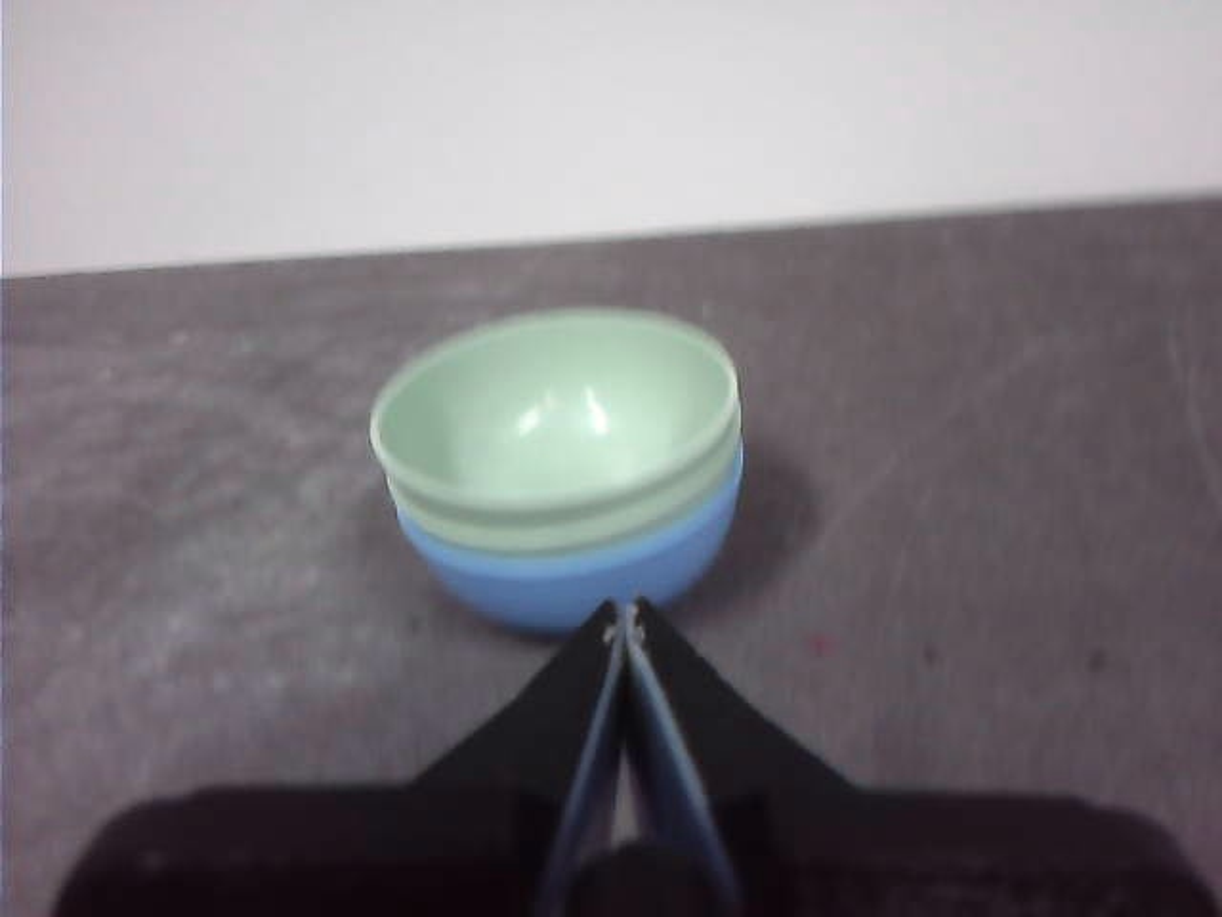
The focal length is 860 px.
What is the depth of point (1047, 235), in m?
0.64
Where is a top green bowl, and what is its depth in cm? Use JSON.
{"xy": [545, 430], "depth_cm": 39.3}
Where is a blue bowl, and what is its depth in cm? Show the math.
Position in the image: (548, 593)
Edge pixels: (440, 580), (730, 523)
Apparent size = sqrt((730 - 440)^2 + (580 - 523)^2) = 296 px
Real size: about 10.6 cm
Depth = focal length * real size / apparent size = 860 * 10.6 / 296 = 30.8 cm
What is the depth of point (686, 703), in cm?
9.6
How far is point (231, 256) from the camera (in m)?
0.84
